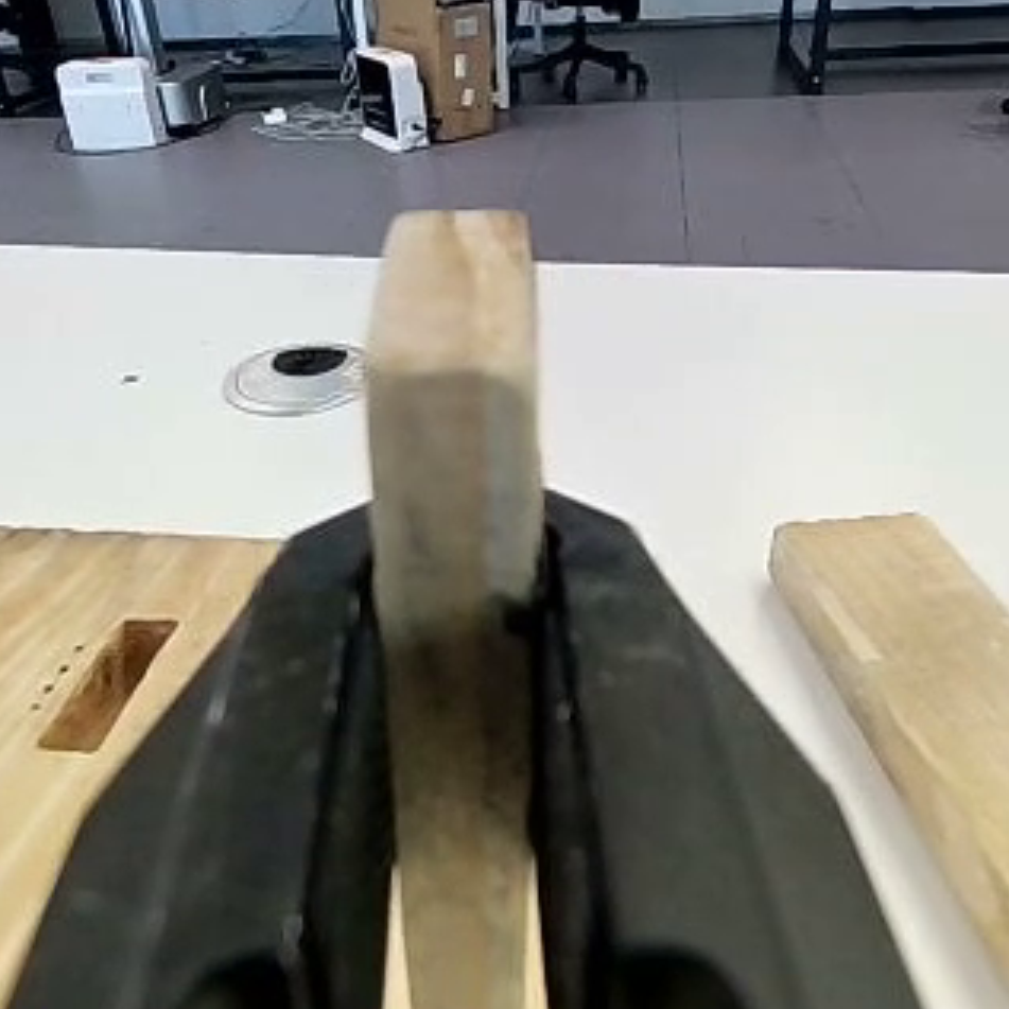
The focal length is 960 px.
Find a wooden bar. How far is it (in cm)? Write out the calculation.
Position in the image: (453, 370)
Endpoints: (382, 658), (526, 653)
Size in pixels = sqrt((526 - 382)**2 + (658 - 653)**2) = 144 px
Actual size ~ 1.1 cm
Depth = focal length * actual size / size in pixels = 960 * 1.1 / 144 = 7.3 cm
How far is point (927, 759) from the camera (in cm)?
17.1
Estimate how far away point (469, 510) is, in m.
0.07
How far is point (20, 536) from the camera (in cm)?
21.1
